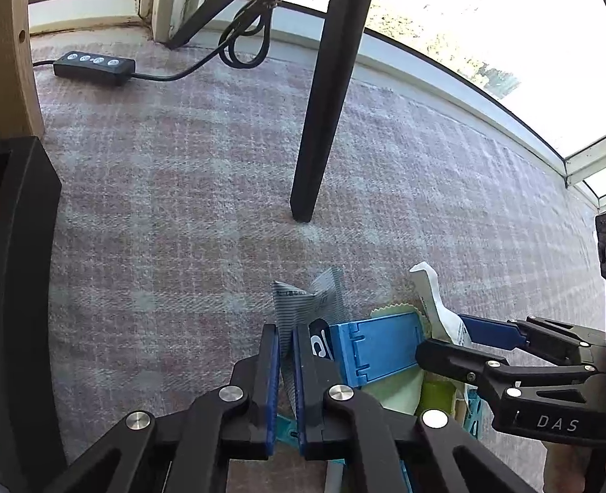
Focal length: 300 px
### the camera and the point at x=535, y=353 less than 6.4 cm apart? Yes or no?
no

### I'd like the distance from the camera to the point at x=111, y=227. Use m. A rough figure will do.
0.13 m

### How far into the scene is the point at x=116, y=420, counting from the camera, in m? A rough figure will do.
0.11 m

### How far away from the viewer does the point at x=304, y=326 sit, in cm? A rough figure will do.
12 cm

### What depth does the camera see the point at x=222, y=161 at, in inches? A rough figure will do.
7 in

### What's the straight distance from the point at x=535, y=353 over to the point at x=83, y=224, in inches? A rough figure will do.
11 in

